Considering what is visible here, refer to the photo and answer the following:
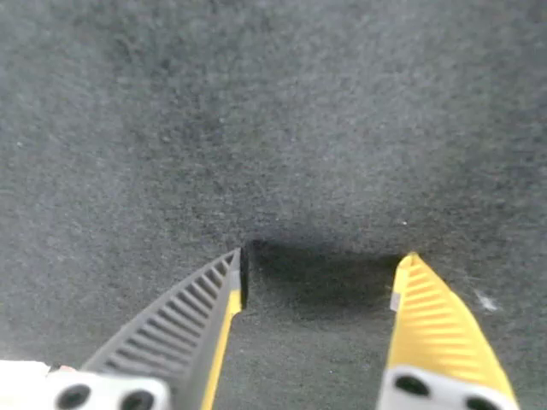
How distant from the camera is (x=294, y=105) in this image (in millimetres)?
93

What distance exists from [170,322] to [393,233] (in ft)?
0.220

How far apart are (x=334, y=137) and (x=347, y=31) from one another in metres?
0.025

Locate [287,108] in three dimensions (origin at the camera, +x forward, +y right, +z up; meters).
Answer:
(0.094, 0.006, 0.022)

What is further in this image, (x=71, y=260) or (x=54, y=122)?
(x=71, y=260)

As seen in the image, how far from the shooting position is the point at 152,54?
0.091m

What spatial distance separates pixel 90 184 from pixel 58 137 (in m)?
0.017

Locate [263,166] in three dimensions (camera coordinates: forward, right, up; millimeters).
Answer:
(107, 0, 10)

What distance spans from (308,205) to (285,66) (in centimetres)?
4.2

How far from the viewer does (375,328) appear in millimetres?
150

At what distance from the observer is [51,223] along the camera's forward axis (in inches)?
5.39

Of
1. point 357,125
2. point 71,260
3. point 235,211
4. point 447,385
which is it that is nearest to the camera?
point 447,385

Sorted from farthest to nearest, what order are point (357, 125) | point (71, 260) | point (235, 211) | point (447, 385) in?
point (71, 260) → point (235, 211) → point (357, 125) → point (447, 385)

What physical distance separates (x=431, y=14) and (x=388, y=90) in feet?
0.056

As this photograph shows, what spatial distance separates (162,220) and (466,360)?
92 millimetres

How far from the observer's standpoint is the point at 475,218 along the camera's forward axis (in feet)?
0.344

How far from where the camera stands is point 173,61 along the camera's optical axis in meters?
0.091

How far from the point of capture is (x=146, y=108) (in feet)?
0.325

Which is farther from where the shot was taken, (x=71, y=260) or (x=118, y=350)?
(x=71, y=260)

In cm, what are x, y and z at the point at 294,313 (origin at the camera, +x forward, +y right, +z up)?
(15.4, 1.2, -4.5)

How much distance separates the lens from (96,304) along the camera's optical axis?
170 mm

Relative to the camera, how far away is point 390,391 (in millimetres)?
71

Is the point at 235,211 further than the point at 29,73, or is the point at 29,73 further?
the point at 235,211
